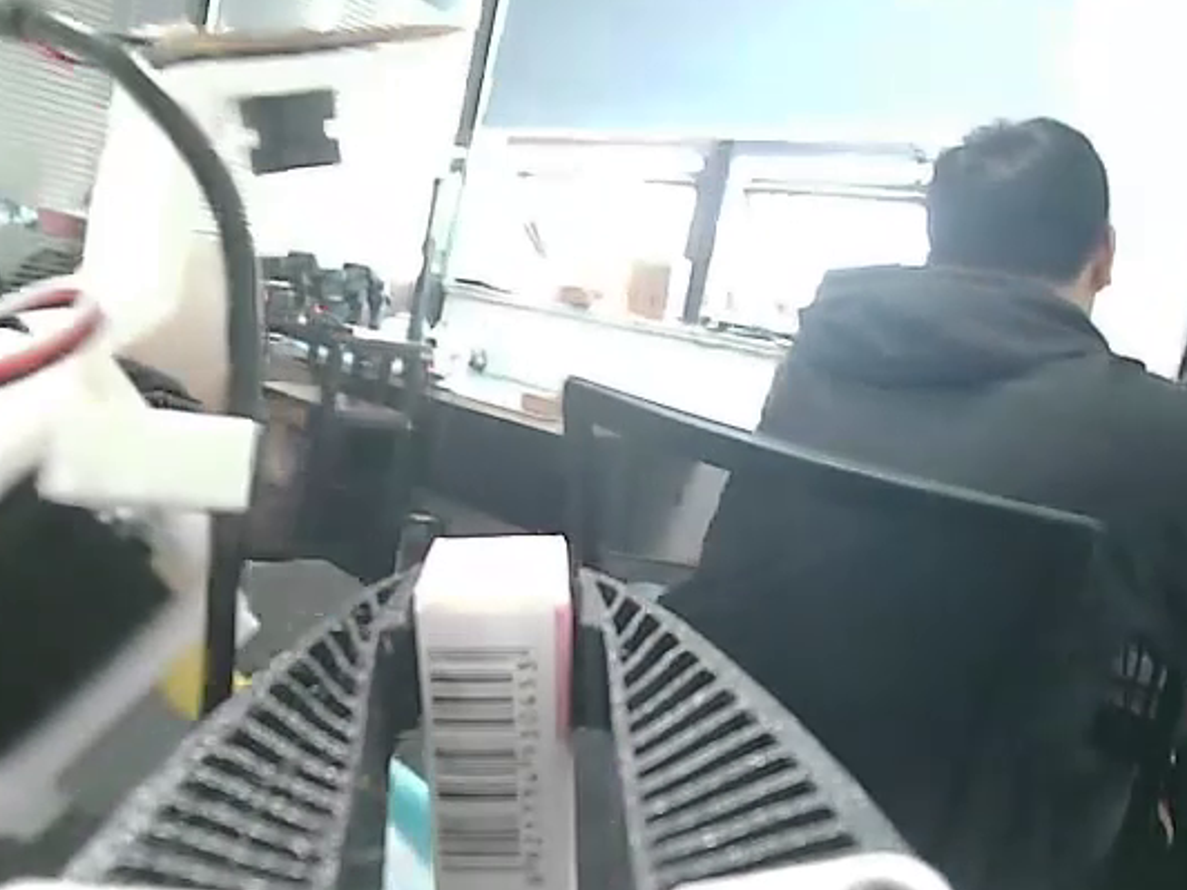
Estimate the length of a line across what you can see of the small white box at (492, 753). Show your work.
Real size: about 1.7 cm
Endpoints: (427, 754), (572, 752)
Size in the image = sqrt((572 - 427)^2 + (754 - 752)^2) = 145 px
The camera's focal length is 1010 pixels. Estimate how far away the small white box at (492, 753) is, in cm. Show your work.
Depth = focal length * real size / size in the image = 1010 * 1.7 / 145 = 11.8 cm
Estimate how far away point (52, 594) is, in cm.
11.8
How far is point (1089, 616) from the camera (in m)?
0.626
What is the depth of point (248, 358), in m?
0.118
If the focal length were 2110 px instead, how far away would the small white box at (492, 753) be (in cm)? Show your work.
Depth = focal length * real size / size in the image = 2110 * 1.7 / 145 = 24.7 cm
